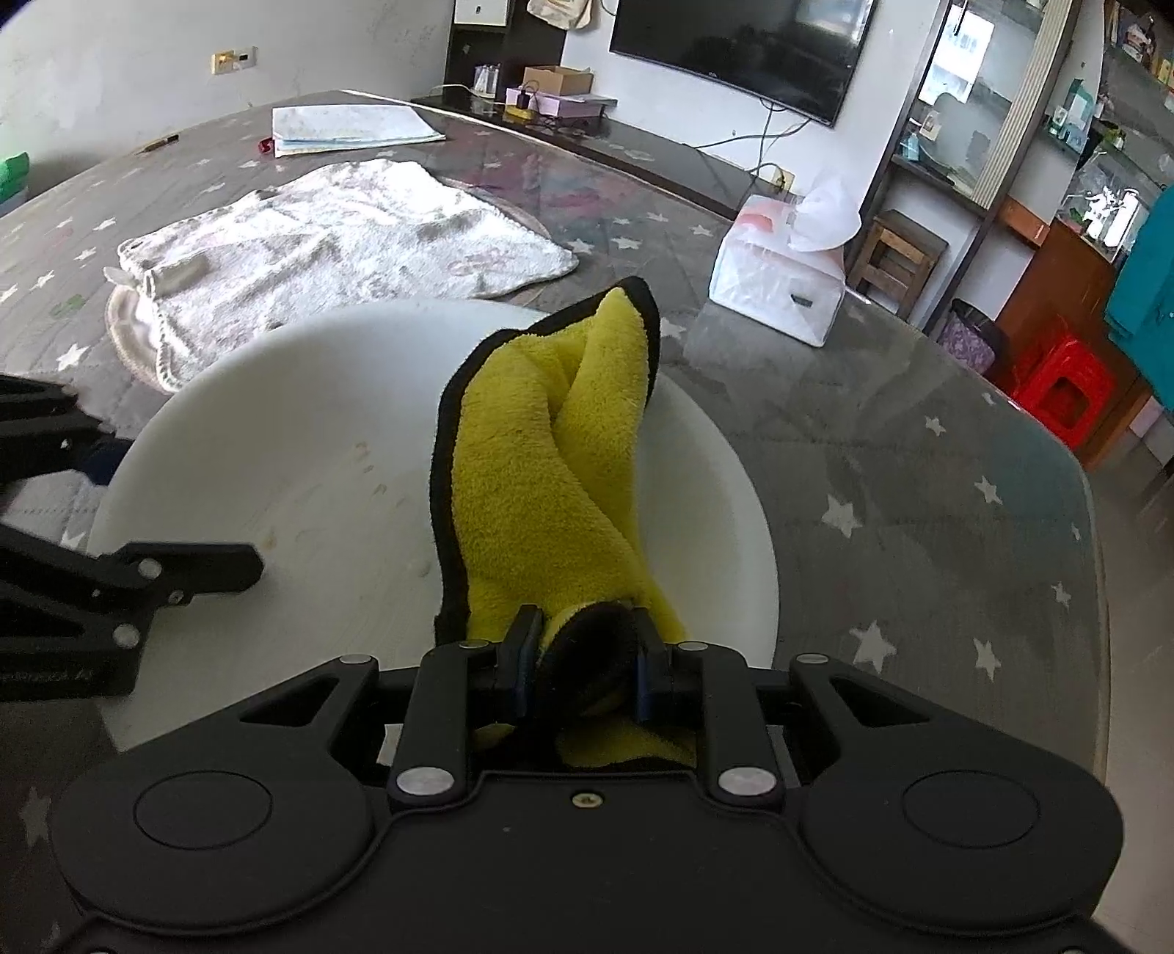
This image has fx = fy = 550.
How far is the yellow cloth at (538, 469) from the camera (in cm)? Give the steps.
Physical size ~ 5.7 cm
Opposite edges: (432, 478), (634, 462)
Size in the image = sqrt((634 - 432)**2 + (478 - 462)**2) = 203 px
Depth = focal length * physical size / size in the image = 550 * 5.7 / 203 = 15.4 cm
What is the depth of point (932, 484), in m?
0.282
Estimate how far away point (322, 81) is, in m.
1.630
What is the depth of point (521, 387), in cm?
15.1
